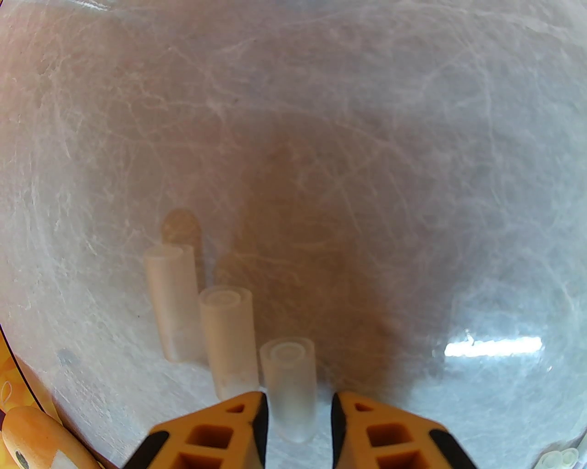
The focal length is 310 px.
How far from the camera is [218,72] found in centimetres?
7.3

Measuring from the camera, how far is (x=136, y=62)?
0.256ft

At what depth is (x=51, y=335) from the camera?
0.142m

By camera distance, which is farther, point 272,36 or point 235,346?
point 235,346

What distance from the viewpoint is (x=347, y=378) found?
0.090m

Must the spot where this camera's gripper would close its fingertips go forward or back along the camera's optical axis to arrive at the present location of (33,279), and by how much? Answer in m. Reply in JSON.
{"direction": "forward", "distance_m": 0.039}

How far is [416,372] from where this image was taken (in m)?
0.083

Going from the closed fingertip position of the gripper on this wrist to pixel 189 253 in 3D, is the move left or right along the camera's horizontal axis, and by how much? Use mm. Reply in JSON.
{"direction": "left", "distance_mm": 25}

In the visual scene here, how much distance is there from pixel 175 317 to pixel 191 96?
0.067 m

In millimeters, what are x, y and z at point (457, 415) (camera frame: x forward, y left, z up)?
(84, -59, -60)

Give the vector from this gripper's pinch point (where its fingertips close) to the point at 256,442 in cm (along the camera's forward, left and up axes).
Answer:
(-2.6, 0.4, -0.4)

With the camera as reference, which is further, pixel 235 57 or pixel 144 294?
pixel 144 294

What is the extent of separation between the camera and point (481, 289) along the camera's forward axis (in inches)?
2.80

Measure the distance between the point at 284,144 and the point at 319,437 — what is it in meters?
0.104

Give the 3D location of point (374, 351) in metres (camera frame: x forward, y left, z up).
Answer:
(0.085, -0.024, -0.031)

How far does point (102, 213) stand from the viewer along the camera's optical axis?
9.8 cm

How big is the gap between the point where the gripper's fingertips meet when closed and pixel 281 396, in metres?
0.005

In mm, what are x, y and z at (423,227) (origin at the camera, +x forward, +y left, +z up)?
(72, -33, 5)

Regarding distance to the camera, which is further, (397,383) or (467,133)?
(397,383)

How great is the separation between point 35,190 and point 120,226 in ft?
0.237

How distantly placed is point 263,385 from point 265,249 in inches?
1.93

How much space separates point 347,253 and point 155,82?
7.8cm

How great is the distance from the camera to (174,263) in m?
0.085

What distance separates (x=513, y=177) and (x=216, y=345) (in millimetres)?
95

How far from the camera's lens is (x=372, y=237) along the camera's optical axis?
0.076 meters
